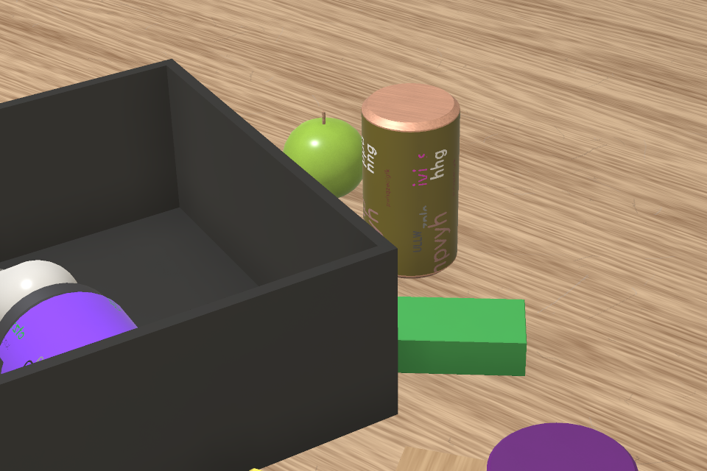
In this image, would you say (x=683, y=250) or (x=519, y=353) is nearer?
(x=519, y=353)

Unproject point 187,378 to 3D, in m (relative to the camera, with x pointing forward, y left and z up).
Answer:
(0.822, 0.090, -0.078)

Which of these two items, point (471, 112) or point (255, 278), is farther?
point (471, 112)

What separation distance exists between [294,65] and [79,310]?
0.53 m

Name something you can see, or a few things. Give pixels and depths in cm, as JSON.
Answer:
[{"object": "can", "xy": [412, 174], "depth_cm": 100.1}]

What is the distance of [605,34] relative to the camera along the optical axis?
138.6cm

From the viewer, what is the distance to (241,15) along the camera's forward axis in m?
1.44

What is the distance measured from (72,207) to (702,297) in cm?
44.6

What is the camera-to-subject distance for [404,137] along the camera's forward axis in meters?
0.99

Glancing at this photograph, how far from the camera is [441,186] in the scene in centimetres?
101.3

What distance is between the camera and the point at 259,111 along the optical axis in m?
1.27

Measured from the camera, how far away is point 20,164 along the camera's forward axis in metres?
1.04

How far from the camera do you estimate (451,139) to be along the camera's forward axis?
3.286 feet

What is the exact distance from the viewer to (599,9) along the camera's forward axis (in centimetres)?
143.5

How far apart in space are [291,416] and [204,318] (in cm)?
10.1

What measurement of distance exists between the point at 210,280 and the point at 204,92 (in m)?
0.13

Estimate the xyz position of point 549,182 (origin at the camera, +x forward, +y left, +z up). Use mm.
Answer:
(1159, -150, 40)

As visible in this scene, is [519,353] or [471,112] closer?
[519,353]
